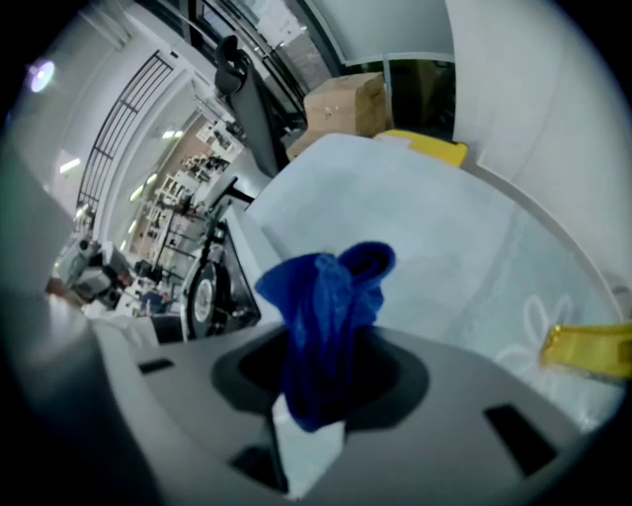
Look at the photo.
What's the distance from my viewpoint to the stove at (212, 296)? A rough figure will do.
I'd say 0.17 metres.
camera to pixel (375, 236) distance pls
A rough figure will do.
Looks like 0.19 metres.
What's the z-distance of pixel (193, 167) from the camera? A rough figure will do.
Roughly 3.36 metres.
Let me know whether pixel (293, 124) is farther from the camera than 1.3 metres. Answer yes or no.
Yes.
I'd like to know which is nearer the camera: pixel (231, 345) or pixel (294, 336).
Should be pixel (231, 345).
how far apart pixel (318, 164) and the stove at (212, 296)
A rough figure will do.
Best guess: 0.32 metres.
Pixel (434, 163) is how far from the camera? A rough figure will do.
I'd estimate 0.18 metres.
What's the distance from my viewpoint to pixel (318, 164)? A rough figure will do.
Maybe 0.31 metres.
